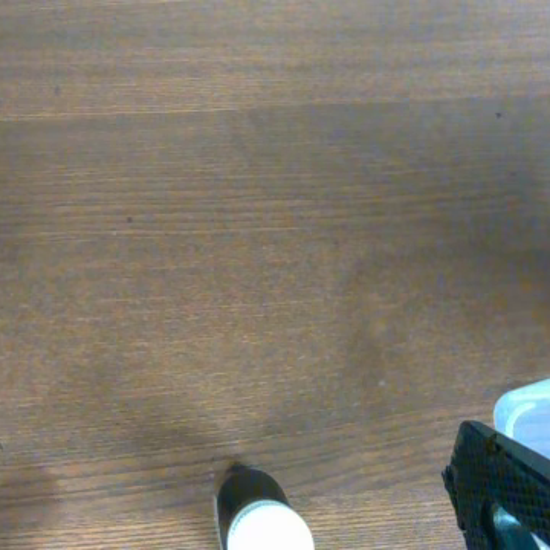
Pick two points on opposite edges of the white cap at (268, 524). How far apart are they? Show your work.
True size: about 2.7 cm
Edge pixels: (231, 524), (306, 524)
Size in pixels = 306 - 231 = 75 px
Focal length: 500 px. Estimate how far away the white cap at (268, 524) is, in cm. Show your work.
Distance from the camera = focal length * true size / size in pixels = 500 * 2.7 / 75 = 18.0 cm
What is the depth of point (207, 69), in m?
0.40
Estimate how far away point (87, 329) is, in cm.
31.7
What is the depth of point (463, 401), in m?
0.30
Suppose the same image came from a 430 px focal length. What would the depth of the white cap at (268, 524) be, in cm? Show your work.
Distance from the camera = focal length * true size / size in pixels = 430 * 2.7 / 75 = 15.5 cm
